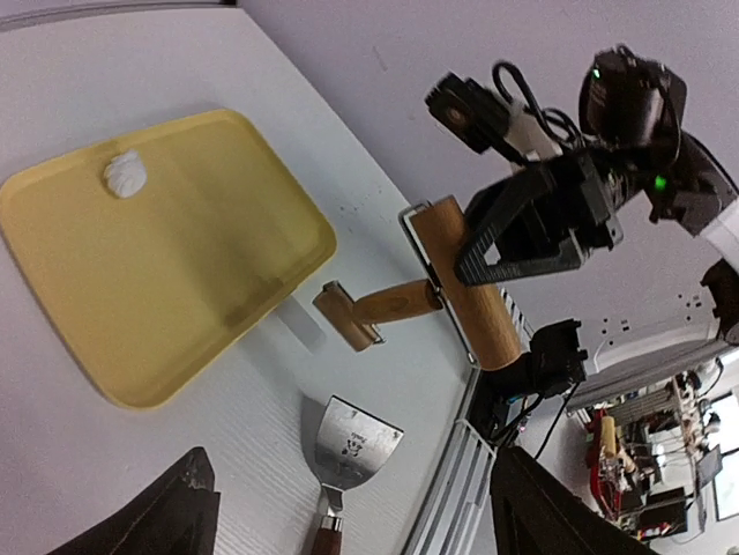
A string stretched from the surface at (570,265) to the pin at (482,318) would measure 6 centimetres.
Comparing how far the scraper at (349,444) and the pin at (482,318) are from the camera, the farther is the scraper.
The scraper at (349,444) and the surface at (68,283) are 27 centimetres apart.
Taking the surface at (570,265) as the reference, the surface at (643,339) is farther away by 19 centimetres.
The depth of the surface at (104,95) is 33 centimetres.
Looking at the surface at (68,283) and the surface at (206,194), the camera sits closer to the surface at (68,283).
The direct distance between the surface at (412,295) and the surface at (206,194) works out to 24 centimetres.
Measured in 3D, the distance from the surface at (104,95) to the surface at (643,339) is 69 centimetres.
